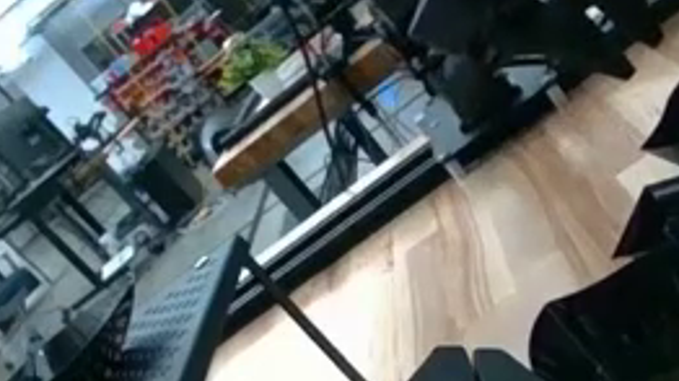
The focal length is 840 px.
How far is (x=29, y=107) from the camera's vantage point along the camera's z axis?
4412 mm

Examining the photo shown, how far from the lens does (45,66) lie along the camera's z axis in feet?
14.688

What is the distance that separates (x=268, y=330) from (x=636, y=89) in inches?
16.88

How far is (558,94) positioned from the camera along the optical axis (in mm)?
817

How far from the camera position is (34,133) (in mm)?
4378

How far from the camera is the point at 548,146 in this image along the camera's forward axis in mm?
739

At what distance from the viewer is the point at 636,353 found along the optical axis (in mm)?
361

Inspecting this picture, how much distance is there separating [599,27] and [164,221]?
3.726 meters

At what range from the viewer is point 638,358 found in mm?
359

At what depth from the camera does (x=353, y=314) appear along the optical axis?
729mm

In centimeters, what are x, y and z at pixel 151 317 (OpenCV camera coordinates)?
(-10.8, 7.4, 49.1)

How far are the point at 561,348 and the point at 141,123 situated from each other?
13.500 feet

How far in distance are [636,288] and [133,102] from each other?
4.201 meters

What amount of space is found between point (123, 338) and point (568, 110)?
1.571ft

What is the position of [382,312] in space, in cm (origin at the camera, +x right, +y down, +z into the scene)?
(3.6, 10.1, 68.7)

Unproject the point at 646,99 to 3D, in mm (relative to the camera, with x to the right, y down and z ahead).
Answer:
(250, -73, 670)

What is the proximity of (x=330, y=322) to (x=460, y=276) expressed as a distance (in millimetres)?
162

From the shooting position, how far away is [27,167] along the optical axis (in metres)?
4.296
